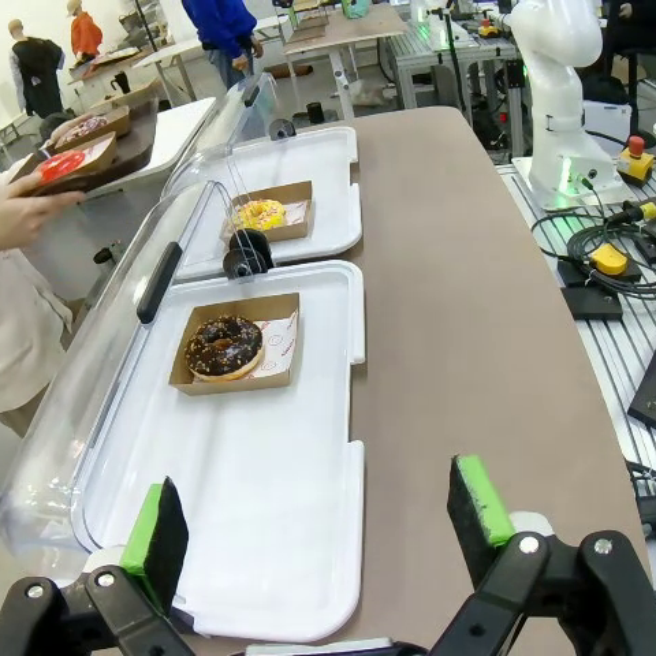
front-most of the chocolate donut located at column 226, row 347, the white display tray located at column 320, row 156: The chocolate donut
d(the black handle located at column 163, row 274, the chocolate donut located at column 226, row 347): 0.18 m
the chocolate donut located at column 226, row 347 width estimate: 0.09 m
